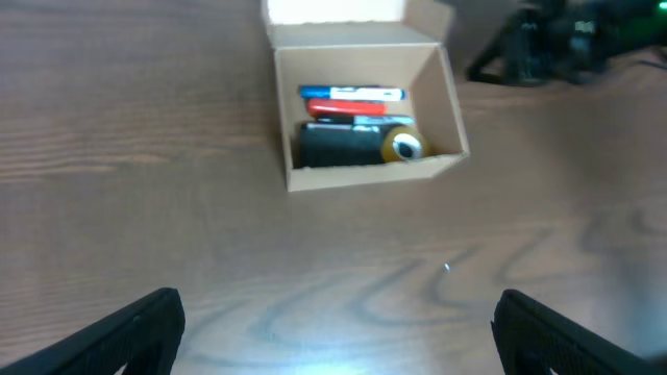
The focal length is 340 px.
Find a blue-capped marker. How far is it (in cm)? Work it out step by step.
Location: (337, 93)
Edge pixels: (300, 92), (405, 95)
Span in pixels = √((405 − 300)² + (95 − 92)²) = 105 px
Real span ≈ 13.8 cm
Distance = focal length × real span ÷ span in pixels = 340 × 13.8 ÷ 105 = 44.7 cm
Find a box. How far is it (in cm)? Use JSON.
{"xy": [348, 42], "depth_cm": 38.6}
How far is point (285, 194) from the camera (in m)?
0.424
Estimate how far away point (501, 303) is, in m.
0.092
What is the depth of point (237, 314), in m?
0.383
